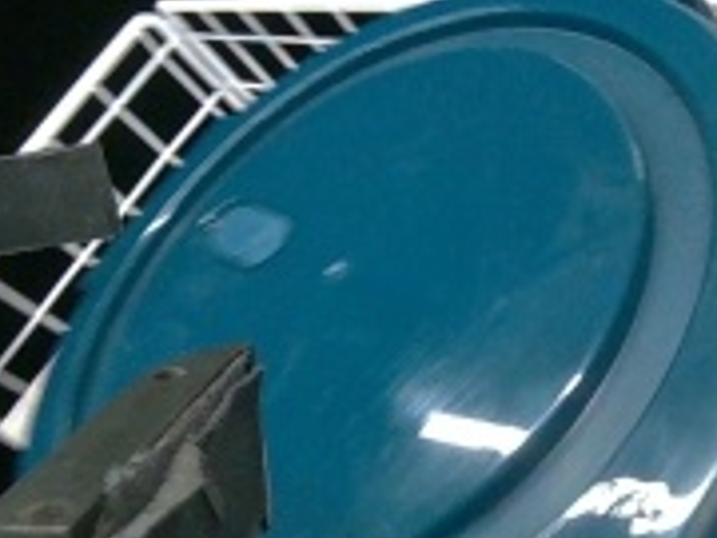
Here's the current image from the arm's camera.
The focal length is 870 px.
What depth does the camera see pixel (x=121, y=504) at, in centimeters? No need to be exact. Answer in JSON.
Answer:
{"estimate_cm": 8}
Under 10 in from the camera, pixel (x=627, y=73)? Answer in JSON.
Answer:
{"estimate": true}
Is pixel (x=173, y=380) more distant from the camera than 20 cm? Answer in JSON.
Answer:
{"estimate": false}
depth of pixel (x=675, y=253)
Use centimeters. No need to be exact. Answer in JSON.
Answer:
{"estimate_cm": 13}
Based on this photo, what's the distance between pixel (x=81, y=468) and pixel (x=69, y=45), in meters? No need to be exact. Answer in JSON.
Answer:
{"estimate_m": 1.13}
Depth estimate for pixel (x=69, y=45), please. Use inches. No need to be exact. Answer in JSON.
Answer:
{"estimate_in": 44}
